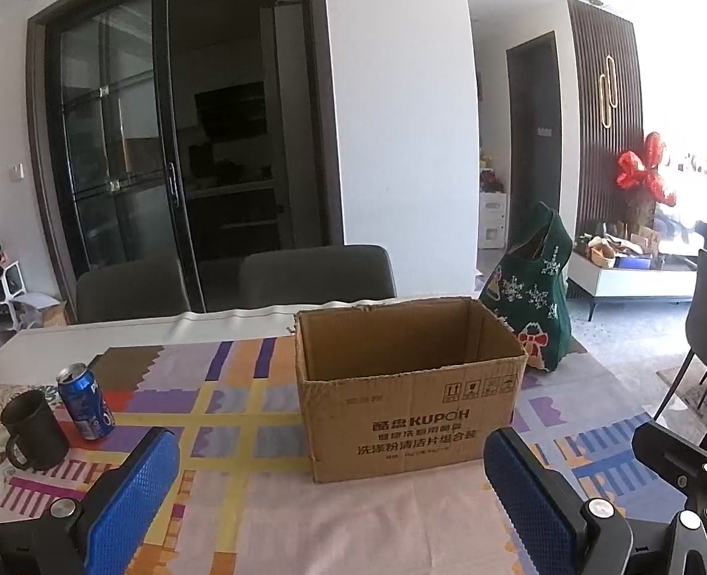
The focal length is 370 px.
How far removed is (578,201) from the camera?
7.479 ft

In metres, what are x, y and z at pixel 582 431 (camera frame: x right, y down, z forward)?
(0.324, 0.189, 0.417)

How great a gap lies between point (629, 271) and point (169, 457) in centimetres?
275.7

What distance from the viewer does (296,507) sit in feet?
1.135

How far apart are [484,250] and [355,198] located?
8.338 feet

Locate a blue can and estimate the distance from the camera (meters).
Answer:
[85,402], 0.401 meters

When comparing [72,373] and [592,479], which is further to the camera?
[72,373]

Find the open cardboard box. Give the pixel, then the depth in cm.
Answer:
(410,391), 33.4 cm

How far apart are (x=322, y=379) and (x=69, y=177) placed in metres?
1.869

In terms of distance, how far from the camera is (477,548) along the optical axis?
285 millimetres

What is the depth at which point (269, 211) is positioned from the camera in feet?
11.169

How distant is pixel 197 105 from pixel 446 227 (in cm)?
291.6

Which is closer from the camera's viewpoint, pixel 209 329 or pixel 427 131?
pixel 209 329

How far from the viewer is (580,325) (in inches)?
84.35

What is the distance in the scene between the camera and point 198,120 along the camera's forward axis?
10.527 feet

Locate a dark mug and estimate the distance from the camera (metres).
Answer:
(32, 438), 0.336 metres

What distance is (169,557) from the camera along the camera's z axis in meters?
0.271

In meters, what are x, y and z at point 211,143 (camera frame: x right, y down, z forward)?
(-1.397, -1.481, 3.357)

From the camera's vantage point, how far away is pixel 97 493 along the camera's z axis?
0.064 metres

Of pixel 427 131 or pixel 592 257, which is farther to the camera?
pixel 592 257
